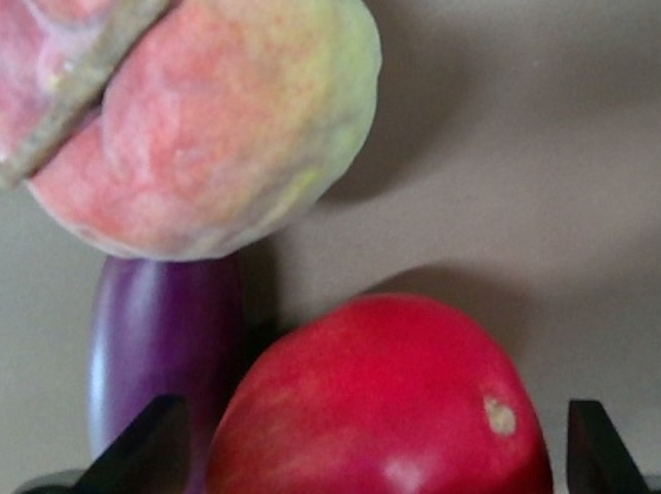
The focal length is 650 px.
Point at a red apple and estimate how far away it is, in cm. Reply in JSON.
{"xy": [380, 446], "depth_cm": 12.0}
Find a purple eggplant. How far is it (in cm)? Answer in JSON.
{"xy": [168, 318], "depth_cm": 15.5}
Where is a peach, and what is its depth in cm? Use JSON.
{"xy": [235, 110], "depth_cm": 10.5}
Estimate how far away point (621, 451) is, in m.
0.122
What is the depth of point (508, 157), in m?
0.162
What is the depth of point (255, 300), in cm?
18.6
